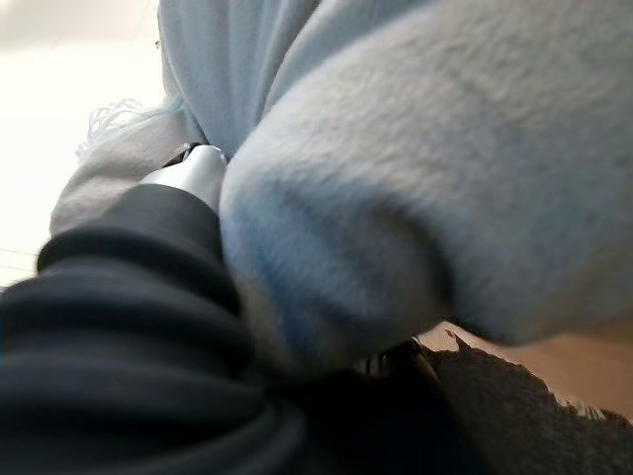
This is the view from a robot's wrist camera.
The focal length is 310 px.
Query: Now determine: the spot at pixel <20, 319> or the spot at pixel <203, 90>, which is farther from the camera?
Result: spot at pixel <203, 90>
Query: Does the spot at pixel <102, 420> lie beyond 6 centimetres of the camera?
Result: No
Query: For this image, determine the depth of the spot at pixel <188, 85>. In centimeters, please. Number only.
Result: 9.5
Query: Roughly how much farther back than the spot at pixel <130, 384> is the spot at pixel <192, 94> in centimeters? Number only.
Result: 5.3
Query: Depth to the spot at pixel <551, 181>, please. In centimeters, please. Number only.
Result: 4.9
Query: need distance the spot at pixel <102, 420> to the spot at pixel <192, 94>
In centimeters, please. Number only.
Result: 8.4
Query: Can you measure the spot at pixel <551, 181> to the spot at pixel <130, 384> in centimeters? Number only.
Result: 6.8
